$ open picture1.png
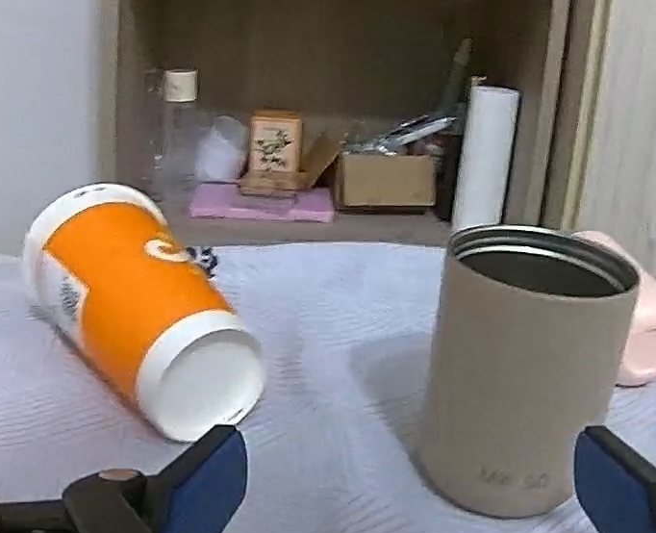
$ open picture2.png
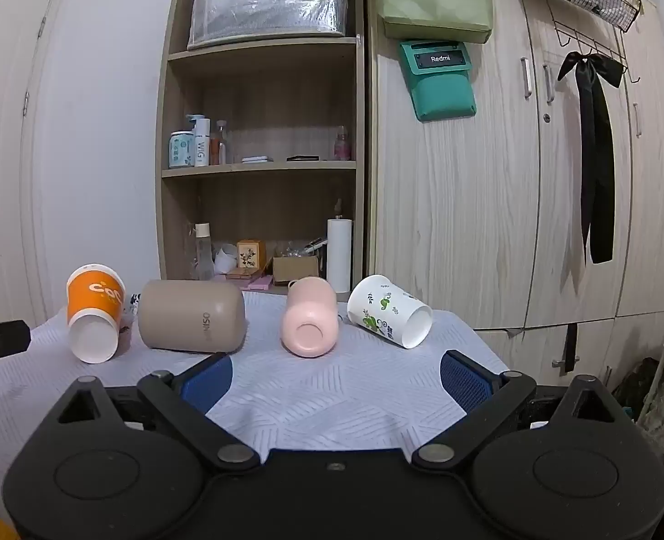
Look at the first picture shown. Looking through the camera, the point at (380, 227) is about 85.9cm away.
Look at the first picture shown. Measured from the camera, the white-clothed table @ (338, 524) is 26.3cm away.
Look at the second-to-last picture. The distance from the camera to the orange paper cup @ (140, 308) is 30.2cm.
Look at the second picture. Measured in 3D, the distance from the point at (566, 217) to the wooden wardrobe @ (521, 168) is 17.0cm.
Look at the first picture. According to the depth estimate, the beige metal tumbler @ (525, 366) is 24.2cm from the camera.
